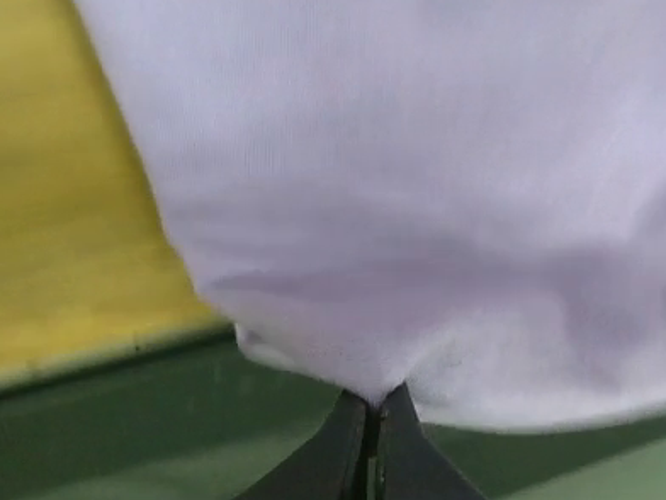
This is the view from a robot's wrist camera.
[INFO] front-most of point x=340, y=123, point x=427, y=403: point x=427, y=403
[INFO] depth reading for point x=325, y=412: 9 in
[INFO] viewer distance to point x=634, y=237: 8 in
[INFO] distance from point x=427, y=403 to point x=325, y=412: 4 in
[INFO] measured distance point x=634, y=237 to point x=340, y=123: 4 in
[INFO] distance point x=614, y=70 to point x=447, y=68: 2 in
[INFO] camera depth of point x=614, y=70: 7 in
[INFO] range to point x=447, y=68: 7 in
